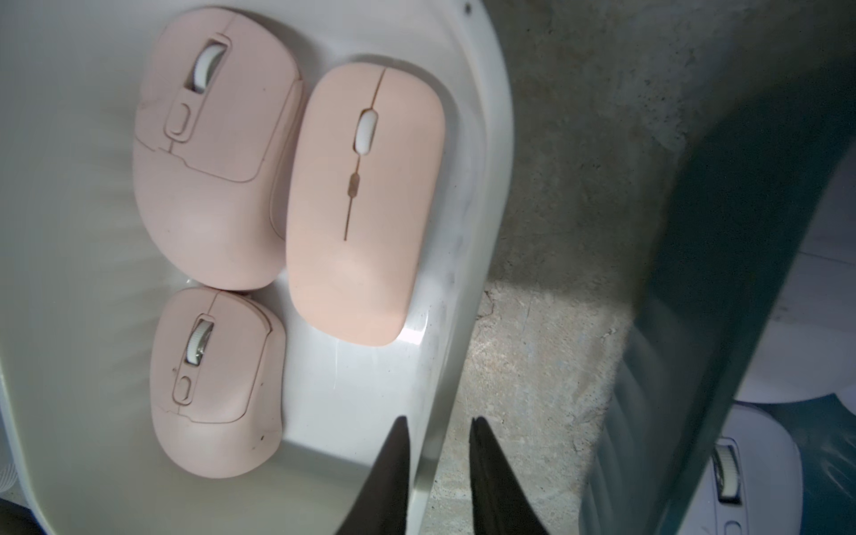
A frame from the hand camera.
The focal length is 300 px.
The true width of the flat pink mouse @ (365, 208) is 5.4 cm.
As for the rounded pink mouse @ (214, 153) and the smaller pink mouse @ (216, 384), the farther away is the smaller pink mouse.
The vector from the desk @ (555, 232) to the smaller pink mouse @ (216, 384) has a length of 17.1 cm.
